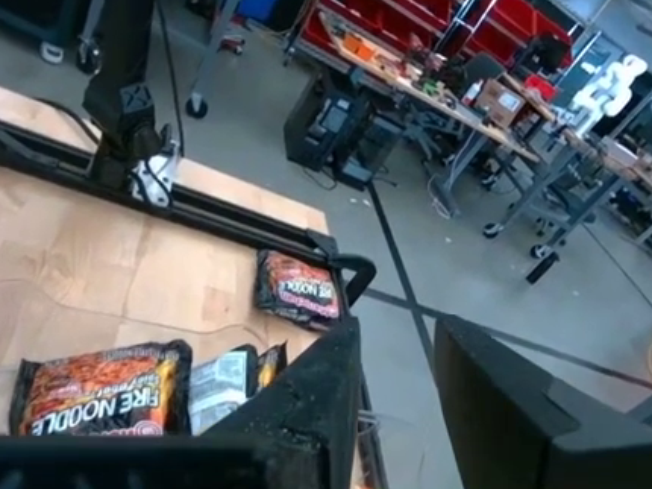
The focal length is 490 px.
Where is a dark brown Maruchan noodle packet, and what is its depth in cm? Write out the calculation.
Location: (111, 392)
Edge pixels: (15, 388), (187, 388)
Size in pixels = 187 − 15 = 172 px
Actual size ≈ 15.3 cm
Depth = focal length × actual size / size in pixels = 490 × 15.3 / 172 = 43.6 cm
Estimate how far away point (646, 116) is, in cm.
531.8
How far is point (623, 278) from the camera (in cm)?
507.6
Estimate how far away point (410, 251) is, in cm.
304.2
